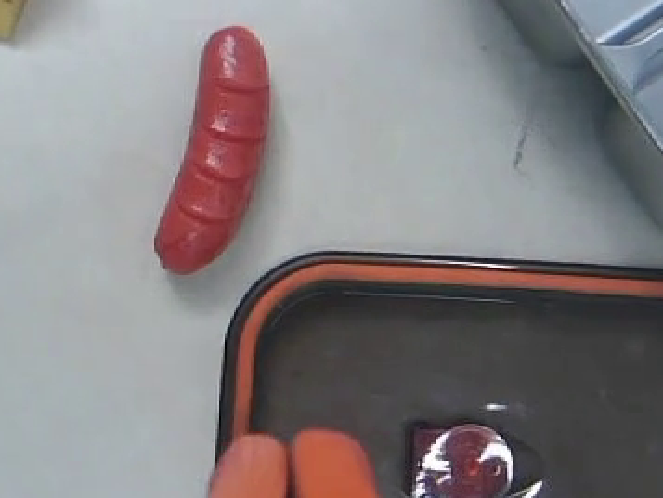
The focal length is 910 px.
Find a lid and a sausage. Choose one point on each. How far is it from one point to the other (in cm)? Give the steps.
Lid: pixel (637, 393), depth ≈ 35.6 cm
Sausage: pixel (214, 151), depth ≈ 33.1 cm
Difference in the image plane ≈ 18.5 cm
Depth difference = 35.6 − 33.1 = 2.5 cm
Straight-line distance = √(difference in the image plane² + depth difference²) = √(18.5² + 2.5²) = 18.7 cm
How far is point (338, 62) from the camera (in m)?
0.363
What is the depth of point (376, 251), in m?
0.356
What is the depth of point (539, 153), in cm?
36.4
